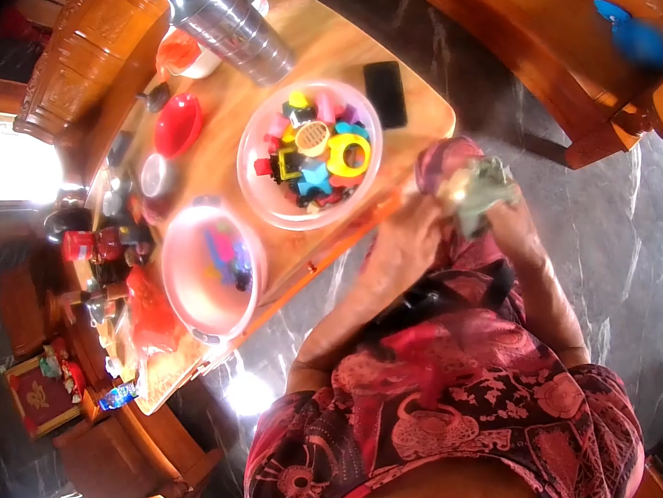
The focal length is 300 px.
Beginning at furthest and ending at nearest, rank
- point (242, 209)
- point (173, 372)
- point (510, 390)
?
1. point (173, 372)
2. point (242, 209)
3. point (510, 390)

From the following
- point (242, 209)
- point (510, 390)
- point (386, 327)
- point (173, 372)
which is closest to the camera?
point (510, 390)

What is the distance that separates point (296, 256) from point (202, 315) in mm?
281

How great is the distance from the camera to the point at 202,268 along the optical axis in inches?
25.85

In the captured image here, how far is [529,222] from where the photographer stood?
26.1 centimetres

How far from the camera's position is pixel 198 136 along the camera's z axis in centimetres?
69.5

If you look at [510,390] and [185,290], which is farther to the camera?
[185,290]

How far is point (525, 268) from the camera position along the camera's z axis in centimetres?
28.5

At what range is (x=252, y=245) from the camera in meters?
0.55

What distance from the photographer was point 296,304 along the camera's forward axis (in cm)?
126.5

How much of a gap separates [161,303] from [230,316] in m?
0.30

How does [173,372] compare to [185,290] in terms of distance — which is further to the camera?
[173,372]

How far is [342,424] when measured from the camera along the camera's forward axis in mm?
237

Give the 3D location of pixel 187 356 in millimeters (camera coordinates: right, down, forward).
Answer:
(-438, 308, 763)

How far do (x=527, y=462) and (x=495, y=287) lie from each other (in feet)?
0.90

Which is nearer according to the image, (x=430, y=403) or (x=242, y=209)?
(x=430, y=403)

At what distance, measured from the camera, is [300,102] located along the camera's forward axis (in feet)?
1.72

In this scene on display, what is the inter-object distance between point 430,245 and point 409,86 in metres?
0.40

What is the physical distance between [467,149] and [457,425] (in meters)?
0.38

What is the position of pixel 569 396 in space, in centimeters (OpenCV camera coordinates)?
(21.7, 14.0, 18.3)

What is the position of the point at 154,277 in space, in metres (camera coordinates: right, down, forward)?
(-0.551, 0.082, 0.792)

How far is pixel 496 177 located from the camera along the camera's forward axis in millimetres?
247

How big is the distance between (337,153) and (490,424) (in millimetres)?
455
